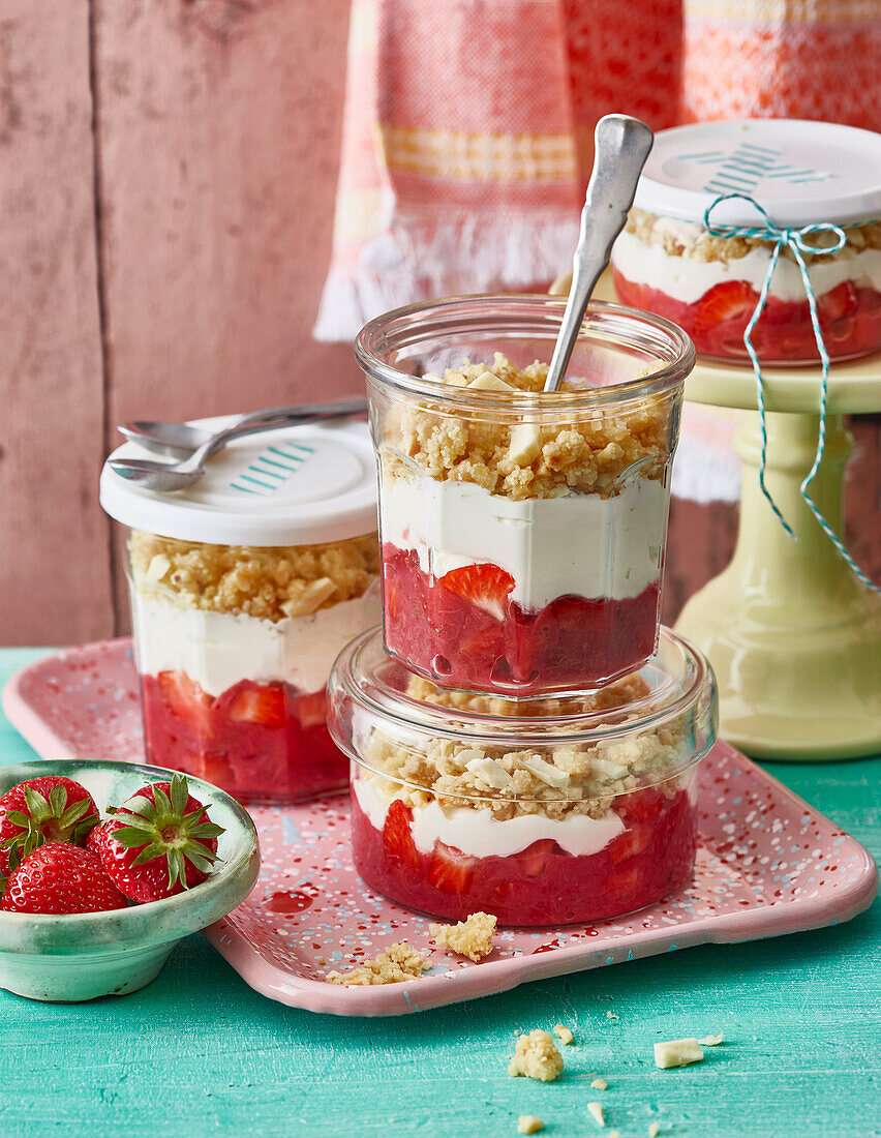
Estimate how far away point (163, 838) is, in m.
0.839
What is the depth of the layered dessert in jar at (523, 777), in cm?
87.3
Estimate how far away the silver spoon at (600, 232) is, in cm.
86.0
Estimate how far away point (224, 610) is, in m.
0.937
